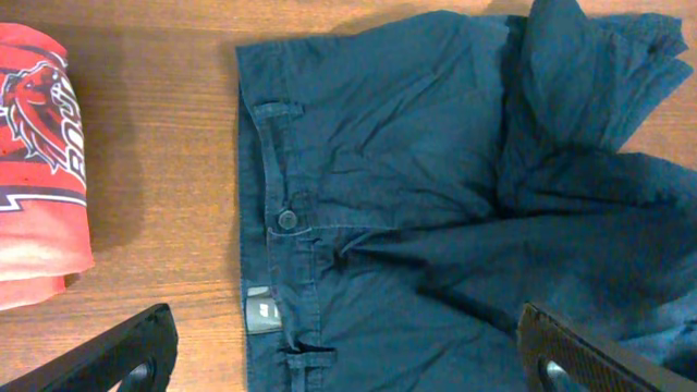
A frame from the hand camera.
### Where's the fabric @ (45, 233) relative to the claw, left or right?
left

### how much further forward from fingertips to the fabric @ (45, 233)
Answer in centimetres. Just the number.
14

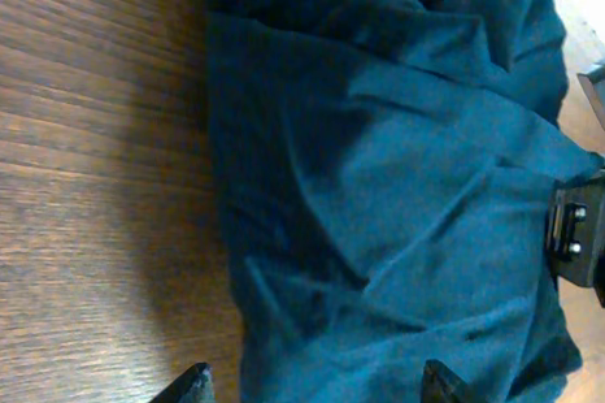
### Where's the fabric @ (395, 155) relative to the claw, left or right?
right

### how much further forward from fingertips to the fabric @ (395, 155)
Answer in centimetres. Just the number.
6

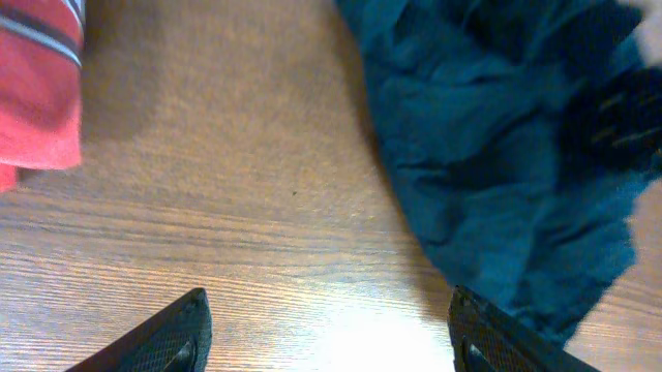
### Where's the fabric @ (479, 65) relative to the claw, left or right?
right

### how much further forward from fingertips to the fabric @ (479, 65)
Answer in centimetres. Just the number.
15

